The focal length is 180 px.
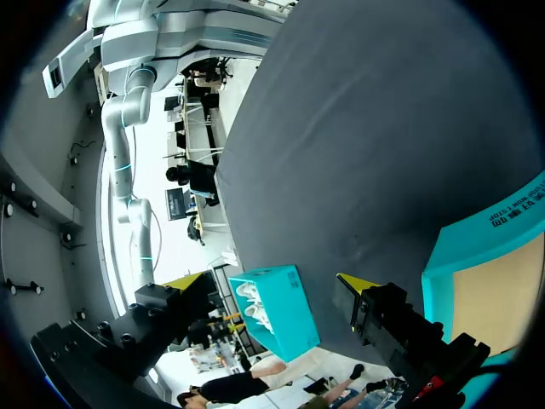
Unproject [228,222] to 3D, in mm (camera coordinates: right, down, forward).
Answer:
(-259, 86, 1078)

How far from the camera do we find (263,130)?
0.550m

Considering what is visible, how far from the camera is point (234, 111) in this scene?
264.9 cm

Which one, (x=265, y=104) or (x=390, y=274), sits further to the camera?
(x=265, y=104)

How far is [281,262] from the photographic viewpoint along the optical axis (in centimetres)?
59.8

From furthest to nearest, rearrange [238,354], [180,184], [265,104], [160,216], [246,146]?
1. [160,216]
2. [238,354]
3. [180,184]
4. [246,146]
5. [265,104]

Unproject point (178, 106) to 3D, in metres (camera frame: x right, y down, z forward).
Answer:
(-2.260, -2.505, 3.447)

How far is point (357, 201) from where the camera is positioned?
0.311 metres

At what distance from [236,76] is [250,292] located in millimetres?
3153

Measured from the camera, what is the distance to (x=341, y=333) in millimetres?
383

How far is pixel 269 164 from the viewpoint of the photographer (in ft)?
1.834

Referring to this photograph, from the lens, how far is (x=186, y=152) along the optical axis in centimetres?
297.0

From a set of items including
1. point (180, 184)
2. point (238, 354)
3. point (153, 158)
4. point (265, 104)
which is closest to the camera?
point (265, 104)

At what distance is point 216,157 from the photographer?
3.628m

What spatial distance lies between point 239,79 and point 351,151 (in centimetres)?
287.7

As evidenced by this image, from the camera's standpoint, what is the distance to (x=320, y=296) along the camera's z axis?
1.460 feet

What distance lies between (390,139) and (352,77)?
0.142m

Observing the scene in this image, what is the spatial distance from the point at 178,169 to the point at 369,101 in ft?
7.246

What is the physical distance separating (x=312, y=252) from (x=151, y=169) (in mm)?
3770

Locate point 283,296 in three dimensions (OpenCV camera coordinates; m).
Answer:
(0.037, 0.251, 0.475)

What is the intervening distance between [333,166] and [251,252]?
0.602m

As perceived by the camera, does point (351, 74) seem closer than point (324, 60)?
Yes
